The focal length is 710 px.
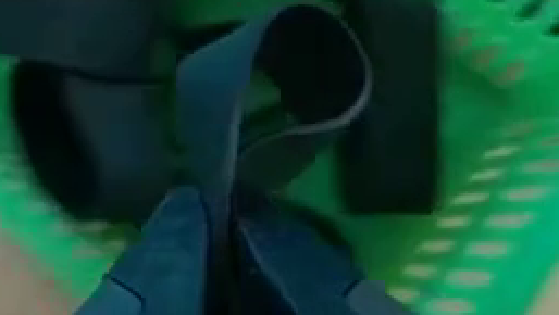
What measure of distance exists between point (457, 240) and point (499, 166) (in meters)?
0.02

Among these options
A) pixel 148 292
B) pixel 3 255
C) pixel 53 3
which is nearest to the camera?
pixel 148 292

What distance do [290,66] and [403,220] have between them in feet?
0.16

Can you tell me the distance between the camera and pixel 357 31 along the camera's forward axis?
0.553 feet

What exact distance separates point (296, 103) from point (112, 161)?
4.5 centimetres

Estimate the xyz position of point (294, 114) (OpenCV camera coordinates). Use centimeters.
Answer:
(0.3, -1.0, 16.8)

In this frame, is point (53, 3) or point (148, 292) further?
point (53, 3)

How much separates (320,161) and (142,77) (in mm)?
50

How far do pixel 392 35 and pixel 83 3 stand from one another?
0.07 metres

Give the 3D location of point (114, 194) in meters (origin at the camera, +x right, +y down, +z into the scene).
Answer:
(-0.036, 0.008, 0.149)

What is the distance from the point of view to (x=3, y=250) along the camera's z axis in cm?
17.9

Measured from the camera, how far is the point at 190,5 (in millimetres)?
187

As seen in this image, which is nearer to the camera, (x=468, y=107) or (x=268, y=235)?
(x=268, y=235)

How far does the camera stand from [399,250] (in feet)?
0.59

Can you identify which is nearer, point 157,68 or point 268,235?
point 268,235

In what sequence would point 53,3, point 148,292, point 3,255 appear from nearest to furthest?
point 148,292
point 53,3
point 3,255

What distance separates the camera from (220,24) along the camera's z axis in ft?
0.60

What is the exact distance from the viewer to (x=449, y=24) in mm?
180

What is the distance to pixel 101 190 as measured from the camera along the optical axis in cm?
14.9

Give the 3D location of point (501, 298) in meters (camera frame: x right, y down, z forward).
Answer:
(0.037, 0.024, 0.133)

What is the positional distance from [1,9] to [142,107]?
4.0 cm

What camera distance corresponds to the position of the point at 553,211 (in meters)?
0.14

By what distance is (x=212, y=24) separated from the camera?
0.18 m
